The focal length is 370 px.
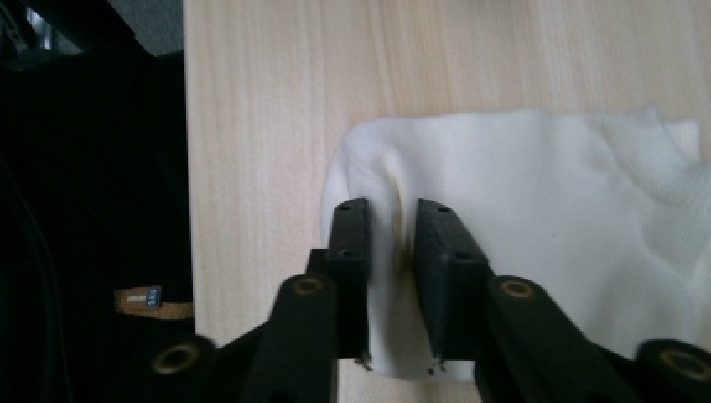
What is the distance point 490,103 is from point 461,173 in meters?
0.038

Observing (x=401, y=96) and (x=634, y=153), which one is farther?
(x=401, y=96)

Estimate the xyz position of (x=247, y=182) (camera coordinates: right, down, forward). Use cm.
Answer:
(-4.2, -0.7, 14.2)

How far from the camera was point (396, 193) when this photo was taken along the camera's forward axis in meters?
0.105

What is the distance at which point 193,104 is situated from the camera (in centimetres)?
14.9

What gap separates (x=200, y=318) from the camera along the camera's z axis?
0.137 m

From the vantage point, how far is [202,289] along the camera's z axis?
5.45 inches

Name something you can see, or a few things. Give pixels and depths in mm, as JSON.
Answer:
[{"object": "sock", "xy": [520, 219], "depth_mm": 103}]

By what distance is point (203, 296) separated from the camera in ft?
0.453

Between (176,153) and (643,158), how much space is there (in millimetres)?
257

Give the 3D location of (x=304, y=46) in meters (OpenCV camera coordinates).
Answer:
(-0.020, -0.062, 0.145)

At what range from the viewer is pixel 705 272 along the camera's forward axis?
0.091 meters

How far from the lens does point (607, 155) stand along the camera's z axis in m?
0.112

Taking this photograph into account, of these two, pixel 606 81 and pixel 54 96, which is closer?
pixel 606 81

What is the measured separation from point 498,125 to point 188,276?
0.672 ft

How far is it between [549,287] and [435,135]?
0.181 ft

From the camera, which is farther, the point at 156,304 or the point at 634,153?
the point at 156,304

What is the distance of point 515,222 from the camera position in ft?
0.337
